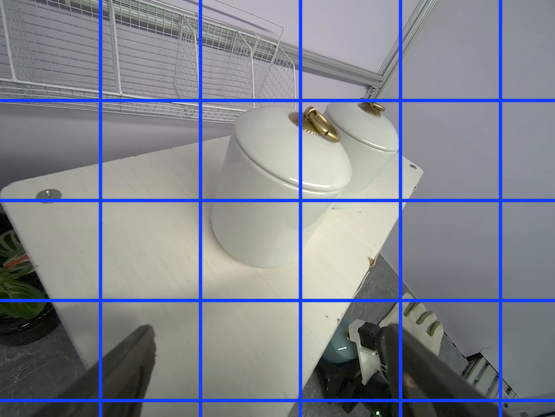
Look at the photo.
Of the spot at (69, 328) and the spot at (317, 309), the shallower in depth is the spot at (69, 328).
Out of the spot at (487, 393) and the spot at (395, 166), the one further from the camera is the spot at (487, 393).
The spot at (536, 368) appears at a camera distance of 61cm.
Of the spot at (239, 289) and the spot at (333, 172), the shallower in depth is the spot at (333, 172).
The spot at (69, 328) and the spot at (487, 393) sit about 90cm from each other.
